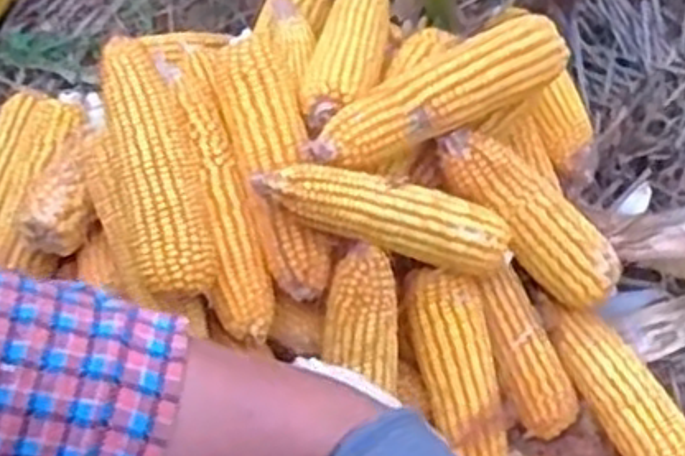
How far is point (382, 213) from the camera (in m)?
0.720
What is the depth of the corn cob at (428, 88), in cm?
77.8
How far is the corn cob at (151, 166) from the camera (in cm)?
73.8
